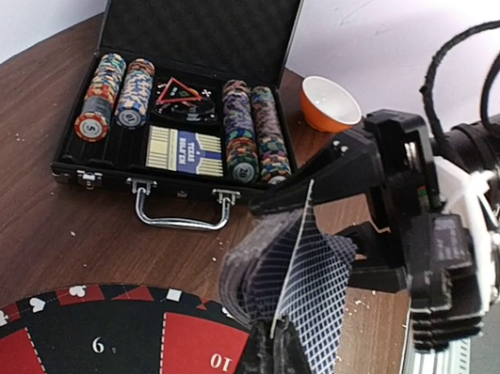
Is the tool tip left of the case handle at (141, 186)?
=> nope
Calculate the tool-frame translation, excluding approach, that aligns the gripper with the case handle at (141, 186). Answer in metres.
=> left by 0.14 / down by 0.06
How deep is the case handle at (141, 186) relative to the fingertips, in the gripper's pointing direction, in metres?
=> 0.21
